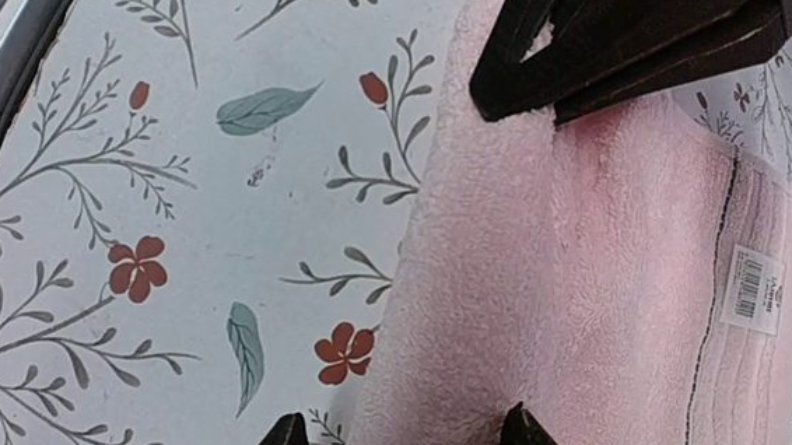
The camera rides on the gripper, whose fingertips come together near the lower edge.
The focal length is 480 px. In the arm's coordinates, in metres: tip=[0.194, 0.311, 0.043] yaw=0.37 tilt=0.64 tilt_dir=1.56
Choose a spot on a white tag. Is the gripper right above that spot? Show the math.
White tag: at (752, 305)
Spot straight below the gripper: (404, 434)
Gap right in the picture ~ 0.157 m
Gap up in the picture ~ 0.011 m
Picture right, in the arm's axes = (cos(yaw), sin(yaw)) = (cos(0.37), sin(0.37)) = (0.932, 0.362)
Picture up, in the arm's axes = (-sin(yaw), cos(yaw)) = (-0.362, 0.932)
Move = gap right * picture right + gap up * picture up = 0.157 * (0.932, 0.362) + 0.011 * (-0.362, 0.932) = (0.142, 0.067) m
Target = tip + move = (0.194, 0.311) + (0.142, 0.067) = (0.336, 0.378) m
Length of the move = sqrt(0.142**2 + 0.067**2) = 0.157 m
Lined up (within 0.02 m)? 0.157 >= 0.02, so no
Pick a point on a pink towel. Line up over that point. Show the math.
Pink towel: at (568, 259)
Spot straight below the gripper: (404, 434)
Gap right in the picture ~ 0.056 m
Gap up in the picture ~ 0.036 m
Picture right, in the arm's axes = (cos(yaw), sin(yaw)) = (cos(0.37), sin(0.37)) = (0.932, 0.362)
Picture up, in the arm's axes = (-sin(yaw), cos(yaw)) = (-0.362, 0.932)
Move = gap right * picture right + gap up * picture up = 0.056 * (0.932, 0.362) + 0.036 * (-0.362, 0.932) = (0.039, 0.054) m
Target = tip + move = (0.194, 0.311) + (0.039, 0.054) = (0.233, 0.365) m
Length of the move = sqrt(0.039**2 + 0.054**2) = 0.067 m
Lined up before moving (within 0.02 m)? 0.067 >= 0.02, so no
